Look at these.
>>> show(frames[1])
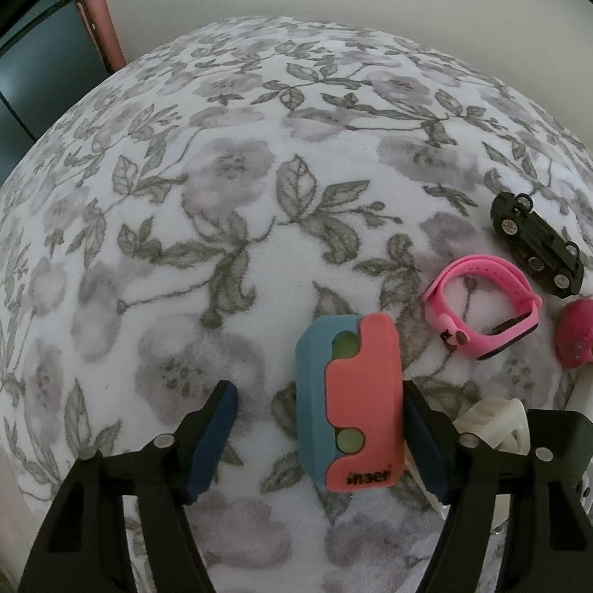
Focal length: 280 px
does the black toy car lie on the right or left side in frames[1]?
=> right
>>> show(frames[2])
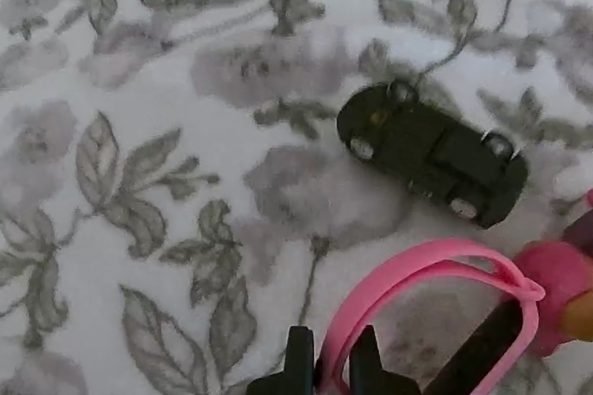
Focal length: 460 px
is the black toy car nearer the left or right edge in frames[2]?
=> right
